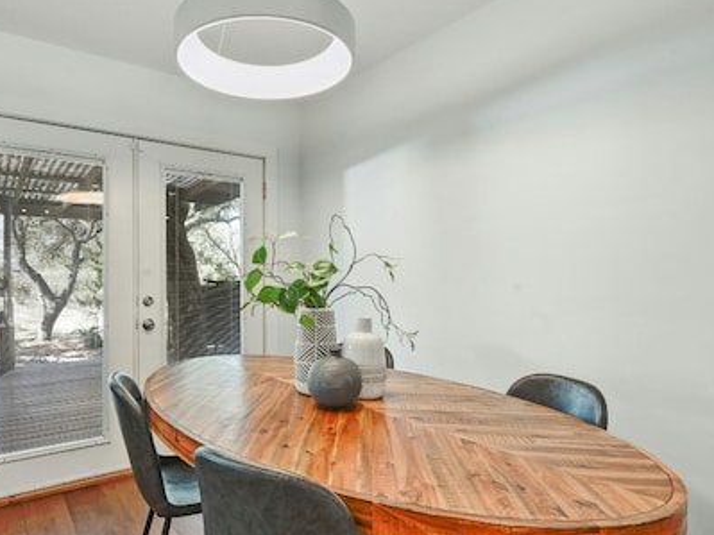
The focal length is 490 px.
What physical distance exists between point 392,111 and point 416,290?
3.57 ft

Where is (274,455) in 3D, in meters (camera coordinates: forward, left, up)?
(1.09, 0.19, -0.43)

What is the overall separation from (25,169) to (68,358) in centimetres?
108

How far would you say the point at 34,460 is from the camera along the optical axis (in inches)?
95.6

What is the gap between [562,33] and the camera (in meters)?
2.24

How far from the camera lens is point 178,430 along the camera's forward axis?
1.24m

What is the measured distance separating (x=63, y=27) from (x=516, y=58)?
7.48ft

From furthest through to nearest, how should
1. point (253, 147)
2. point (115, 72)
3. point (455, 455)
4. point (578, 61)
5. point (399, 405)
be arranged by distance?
point (253, 147)
point (115, 72)
point (578, 61)
point (399, 405)
point (455, 455)

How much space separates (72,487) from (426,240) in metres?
2.41

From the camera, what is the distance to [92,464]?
2.63 metres

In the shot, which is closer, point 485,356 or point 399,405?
point 399,405

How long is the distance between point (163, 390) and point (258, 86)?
1.19 metres

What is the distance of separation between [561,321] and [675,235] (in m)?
0.53

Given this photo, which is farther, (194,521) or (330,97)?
(330,97)

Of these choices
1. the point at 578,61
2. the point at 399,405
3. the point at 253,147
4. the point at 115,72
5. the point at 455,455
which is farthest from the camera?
the point at 253,147

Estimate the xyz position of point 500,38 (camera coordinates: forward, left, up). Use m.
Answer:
(2.47, -0.66, 1.09)

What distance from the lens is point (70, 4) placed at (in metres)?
2.20

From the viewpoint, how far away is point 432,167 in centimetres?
275

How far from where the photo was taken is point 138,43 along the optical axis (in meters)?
2.60

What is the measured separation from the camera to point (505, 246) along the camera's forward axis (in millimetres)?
2429

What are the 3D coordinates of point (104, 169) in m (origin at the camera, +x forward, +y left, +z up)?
(2.71, 1.49, 0.58)

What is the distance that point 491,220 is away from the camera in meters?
2.49

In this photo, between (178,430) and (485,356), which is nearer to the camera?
(178,430)
